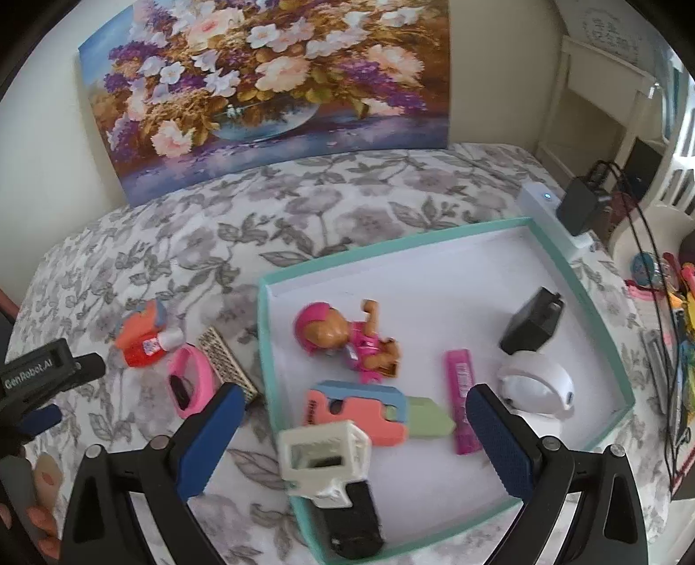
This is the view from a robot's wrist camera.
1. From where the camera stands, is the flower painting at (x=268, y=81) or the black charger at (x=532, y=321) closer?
black charger
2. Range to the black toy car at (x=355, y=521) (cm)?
11.9
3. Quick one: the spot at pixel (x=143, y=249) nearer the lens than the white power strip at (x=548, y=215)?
no
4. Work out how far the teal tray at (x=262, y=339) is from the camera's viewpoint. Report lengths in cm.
19.4
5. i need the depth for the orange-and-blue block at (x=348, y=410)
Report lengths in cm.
16.5
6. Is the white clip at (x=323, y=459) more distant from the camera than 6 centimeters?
yes
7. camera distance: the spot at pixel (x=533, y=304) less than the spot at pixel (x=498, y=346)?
yes
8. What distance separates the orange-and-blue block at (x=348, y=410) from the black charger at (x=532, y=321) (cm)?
14.3
